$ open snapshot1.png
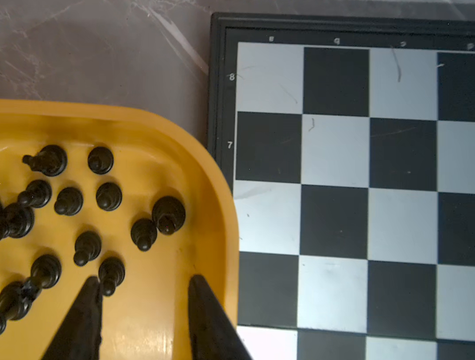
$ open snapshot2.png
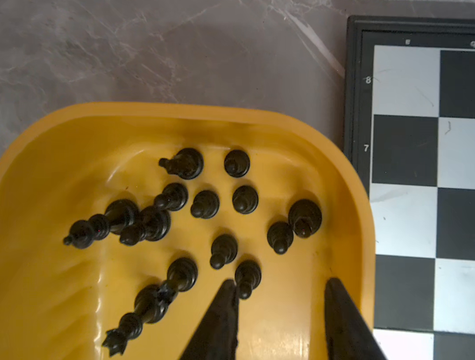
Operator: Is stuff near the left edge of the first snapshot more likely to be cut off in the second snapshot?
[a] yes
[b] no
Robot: b
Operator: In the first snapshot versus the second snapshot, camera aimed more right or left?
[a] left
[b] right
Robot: b
